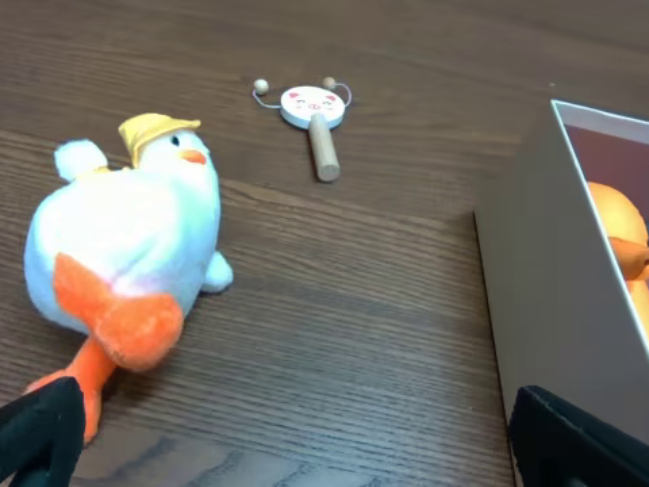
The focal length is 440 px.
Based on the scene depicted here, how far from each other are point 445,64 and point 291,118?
198 mm

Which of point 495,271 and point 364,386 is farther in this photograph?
point 495,271

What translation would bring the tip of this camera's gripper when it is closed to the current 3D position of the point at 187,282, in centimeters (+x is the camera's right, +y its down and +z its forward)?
(-5.3, -1.8, 9.0)

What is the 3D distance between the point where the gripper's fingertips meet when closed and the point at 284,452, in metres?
0.116

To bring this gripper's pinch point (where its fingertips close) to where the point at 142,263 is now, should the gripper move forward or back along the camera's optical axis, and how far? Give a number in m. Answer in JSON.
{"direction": "forward", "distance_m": 0.070}

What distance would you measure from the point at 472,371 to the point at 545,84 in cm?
34.5

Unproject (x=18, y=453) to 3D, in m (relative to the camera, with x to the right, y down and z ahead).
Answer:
(-0.051, 0.035, 0.070)

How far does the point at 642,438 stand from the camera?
0.489ft

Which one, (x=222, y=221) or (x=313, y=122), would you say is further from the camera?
(x=313, y=122)

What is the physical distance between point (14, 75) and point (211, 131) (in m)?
0.154

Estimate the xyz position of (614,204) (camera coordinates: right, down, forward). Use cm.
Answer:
(15.6, -2.1, 24.4)

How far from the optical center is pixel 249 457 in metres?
0.190

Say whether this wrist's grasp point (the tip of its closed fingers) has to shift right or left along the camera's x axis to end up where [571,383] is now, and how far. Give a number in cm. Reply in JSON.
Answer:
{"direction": "right", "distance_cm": 10.8}

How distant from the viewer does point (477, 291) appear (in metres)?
0.272

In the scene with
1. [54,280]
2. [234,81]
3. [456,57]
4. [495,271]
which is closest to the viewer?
[54,280]

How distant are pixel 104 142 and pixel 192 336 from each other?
0.156 meters

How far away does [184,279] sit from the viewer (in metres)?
0.182

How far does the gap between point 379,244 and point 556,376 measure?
0.122m

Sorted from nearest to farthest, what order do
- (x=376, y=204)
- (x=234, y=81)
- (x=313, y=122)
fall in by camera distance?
(x=376, y=204), (x=313, y=122), (x=234, y=81)

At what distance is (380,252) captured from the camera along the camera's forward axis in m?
0.276

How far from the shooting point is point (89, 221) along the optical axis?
0.529 feet

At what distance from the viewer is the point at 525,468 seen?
0.092 m

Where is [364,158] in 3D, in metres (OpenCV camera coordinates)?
(0.029, -0.062, 0.327)

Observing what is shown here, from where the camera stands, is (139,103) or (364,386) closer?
(364,386)

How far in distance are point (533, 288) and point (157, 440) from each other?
191mm

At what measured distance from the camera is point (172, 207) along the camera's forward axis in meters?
0.176

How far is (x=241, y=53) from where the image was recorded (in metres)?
0.383
